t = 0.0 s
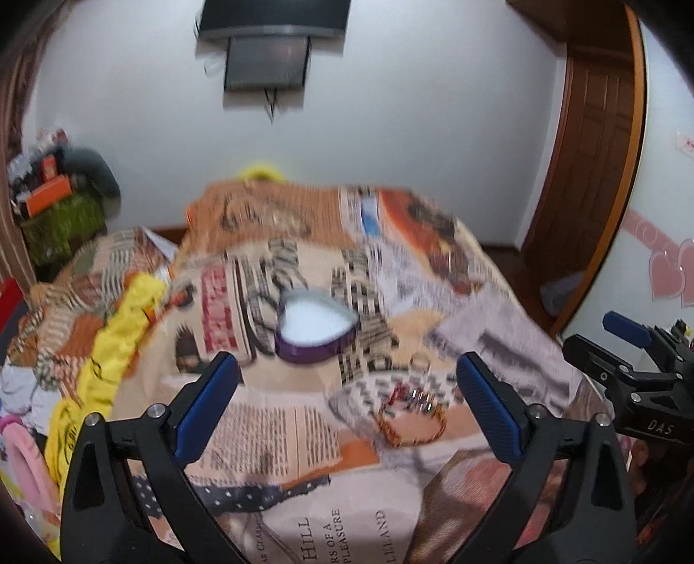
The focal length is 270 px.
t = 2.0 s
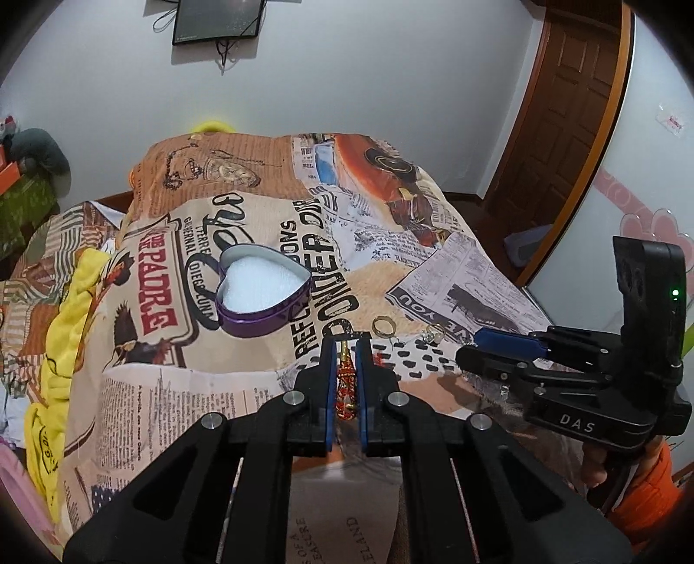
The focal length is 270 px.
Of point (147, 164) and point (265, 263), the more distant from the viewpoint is point (147, 164).
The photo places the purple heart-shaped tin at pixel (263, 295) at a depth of 249 mm.
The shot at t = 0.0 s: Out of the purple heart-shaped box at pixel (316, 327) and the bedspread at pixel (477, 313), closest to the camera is the purple heart-shaped box.
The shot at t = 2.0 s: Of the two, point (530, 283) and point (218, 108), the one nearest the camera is point (218, 108).
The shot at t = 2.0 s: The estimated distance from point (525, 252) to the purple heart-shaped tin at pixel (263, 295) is 1704 mm.
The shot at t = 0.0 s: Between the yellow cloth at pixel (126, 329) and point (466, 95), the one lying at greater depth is point (466, 95).
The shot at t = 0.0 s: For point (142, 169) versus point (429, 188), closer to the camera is point (142, 169).
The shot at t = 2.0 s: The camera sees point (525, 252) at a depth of 1425 mm.
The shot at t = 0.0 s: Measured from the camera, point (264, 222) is 578 mm away.
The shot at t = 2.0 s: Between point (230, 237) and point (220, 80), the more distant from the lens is point (220, 80).
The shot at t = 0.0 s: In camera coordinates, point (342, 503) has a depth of 124 mm.
